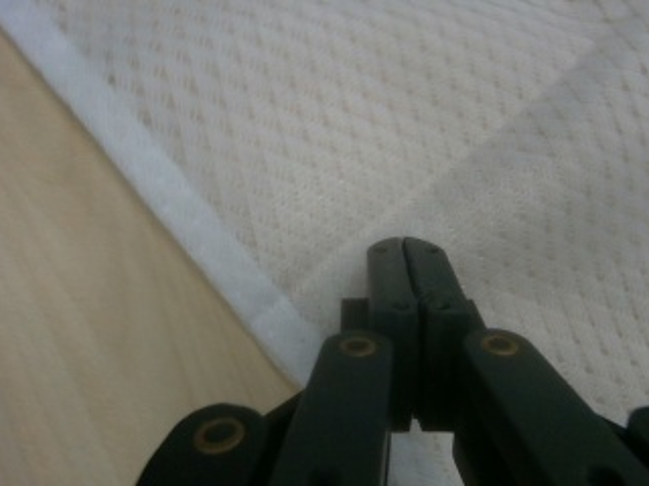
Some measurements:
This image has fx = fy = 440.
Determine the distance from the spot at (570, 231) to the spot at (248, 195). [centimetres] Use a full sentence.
The real-world distance between the spot at (570, 231) and the spot at (248, 195) is approximately 9.4 cm.

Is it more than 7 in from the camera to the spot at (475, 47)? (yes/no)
No.

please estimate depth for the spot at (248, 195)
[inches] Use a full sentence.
The spot at (248, 195) lies at roughly 5.0 in from the camera.

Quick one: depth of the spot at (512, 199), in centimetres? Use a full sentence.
The spot at (512, 199) has a depth from the camera of 12.5 cm.

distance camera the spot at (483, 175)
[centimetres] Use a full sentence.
The estimated depth of the spot at (483, 175) from the camera is 12.7 cm.

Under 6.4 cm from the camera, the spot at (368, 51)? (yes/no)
No.

